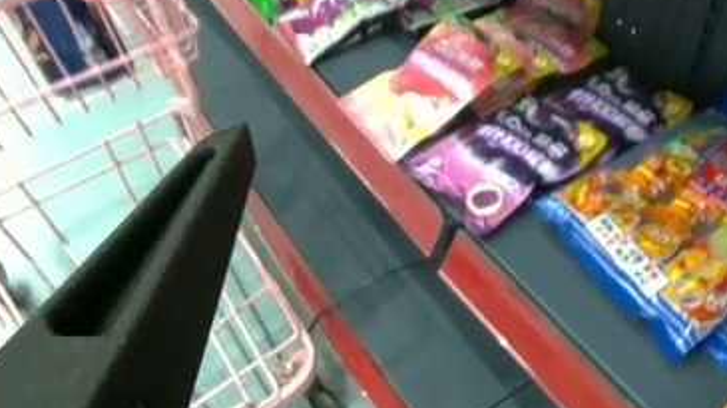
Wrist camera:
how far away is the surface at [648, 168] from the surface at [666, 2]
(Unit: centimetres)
Around 19.6 centimetres.
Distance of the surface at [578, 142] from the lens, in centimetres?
56.4 centimetres, roughly.
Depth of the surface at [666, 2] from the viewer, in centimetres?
Somewhere near 59.2 centimetres.
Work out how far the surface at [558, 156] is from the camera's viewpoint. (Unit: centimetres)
It's roughly 56.0 centimetres from the lens.
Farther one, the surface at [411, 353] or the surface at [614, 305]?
The farther one is the surface at [411, 353].
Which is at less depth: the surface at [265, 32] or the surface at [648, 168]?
The surface at [648, 168] sits closer.
